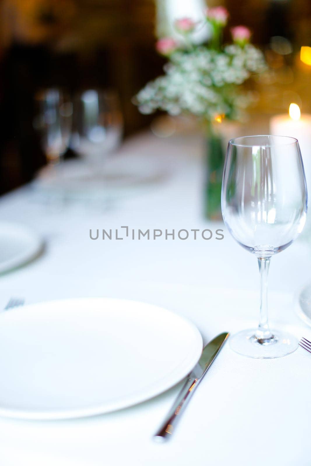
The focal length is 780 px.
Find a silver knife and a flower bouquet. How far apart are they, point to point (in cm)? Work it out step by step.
Silver knife: pixel (191, 386), depth ≈ 80.0 cm
Flower bouquet: pixel (205, 85), depth ≈ 130.9 cm
Gap across the image ≈ 40.8 cm
Depth gap = 130.9 - 80.0 = 50.9 cm
Distance = √(gap across the image² + depth gap²) = √(40.8² + 50.9²) = 65.2 cm
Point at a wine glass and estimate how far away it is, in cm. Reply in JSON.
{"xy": [264, 219], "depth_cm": 84.7}
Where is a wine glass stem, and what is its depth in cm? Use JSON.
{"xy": [263, 312], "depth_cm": 86.6}
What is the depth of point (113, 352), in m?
0.84
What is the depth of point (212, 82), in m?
1.30
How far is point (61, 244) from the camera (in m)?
1.21
